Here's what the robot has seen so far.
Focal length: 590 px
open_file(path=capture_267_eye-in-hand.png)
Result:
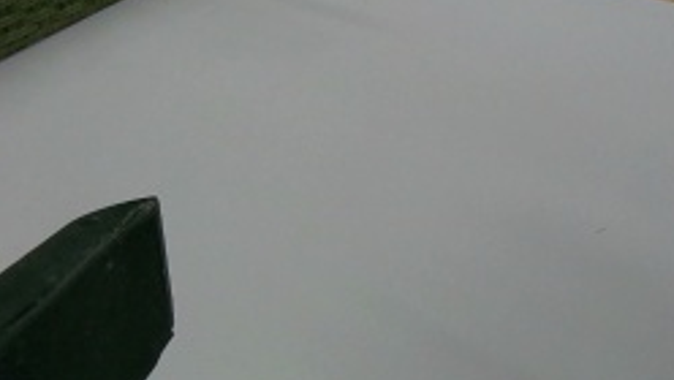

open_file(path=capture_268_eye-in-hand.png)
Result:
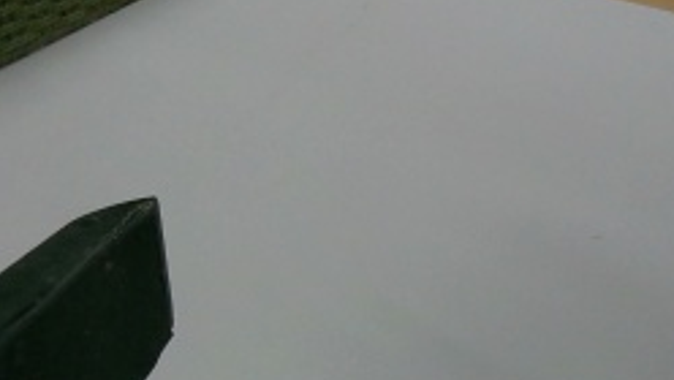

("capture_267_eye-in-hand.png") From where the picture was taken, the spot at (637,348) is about 22 centimeters away.
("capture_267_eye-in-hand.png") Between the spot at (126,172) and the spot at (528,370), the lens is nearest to the spot at (528,370).
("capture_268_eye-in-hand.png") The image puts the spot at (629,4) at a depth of 40 centimeters.
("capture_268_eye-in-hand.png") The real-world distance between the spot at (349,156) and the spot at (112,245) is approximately 25 centimeters.
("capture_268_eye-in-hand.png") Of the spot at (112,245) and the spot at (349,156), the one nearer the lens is the spot at (112,245).
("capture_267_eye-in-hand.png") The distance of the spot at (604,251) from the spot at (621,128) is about 9 centimeters.
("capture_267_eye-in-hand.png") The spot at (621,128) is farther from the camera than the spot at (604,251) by 5 centimeters.
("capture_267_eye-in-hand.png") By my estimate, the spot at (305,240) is 28 centimeters from the camera.
